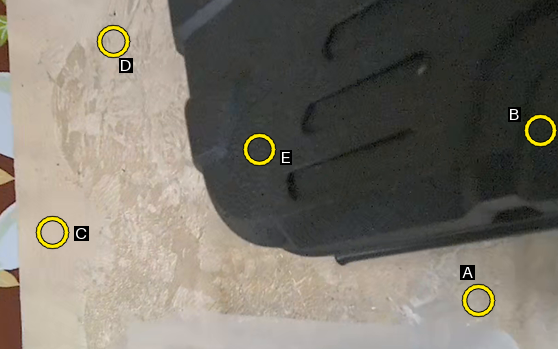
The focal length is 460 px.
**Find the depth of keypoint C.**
Maybe 33.3 cm.

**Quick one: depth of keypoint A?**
Roughly 14.3 cm.

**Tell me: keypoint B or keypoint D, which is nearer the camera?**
keypoint B

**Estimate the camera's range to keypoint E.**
Roughly 11.3 cm.

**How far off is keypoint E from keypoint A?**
Roughly 8.6 cm in a straight line.

